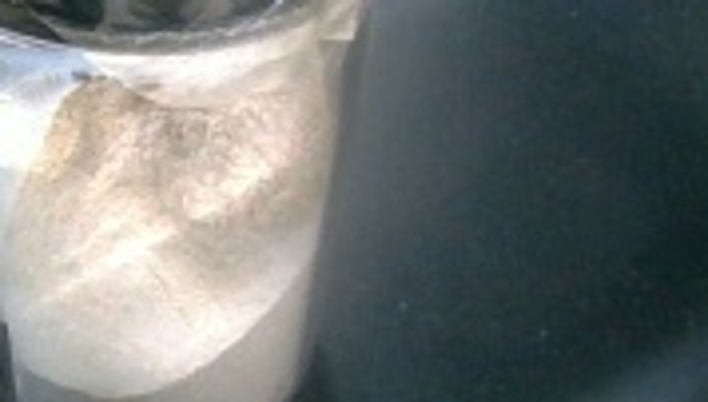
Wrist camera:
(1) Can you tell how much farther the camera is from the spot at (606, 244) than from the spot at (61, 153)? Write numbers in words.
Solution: ten centimetres
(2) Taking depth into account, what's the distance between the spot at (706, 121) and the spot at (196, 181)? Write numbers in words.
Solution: seventeen centimetres
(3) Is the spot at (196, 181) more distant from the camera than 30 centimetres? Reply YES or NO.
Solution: NO
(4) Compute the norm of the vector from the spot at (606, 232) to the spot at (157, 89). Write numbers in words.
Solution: fourteen centimetres
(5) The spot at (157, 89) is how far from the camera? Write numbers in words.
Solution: nine centimetres
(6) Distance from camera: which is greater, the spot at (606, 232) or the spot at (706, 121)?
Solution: the spot at (706, 121)
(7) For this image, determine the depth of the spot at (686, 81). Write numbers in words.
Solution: twenty-five centimetres
